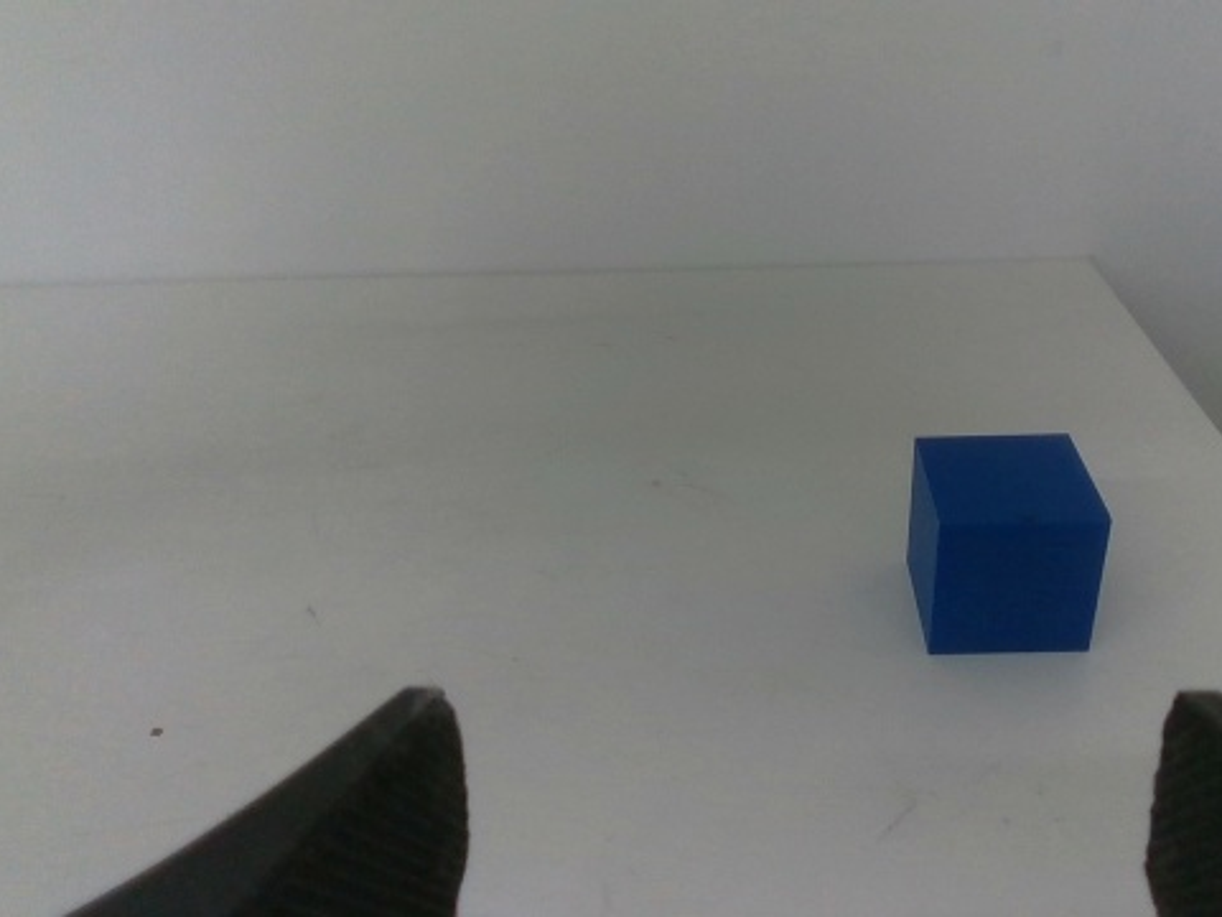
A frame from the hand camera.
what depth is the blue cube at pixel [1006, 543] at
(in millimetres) It's about 342 mm away.
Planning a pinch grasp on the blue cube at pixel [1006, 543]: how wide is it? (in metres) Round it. Close to 0.06 m.
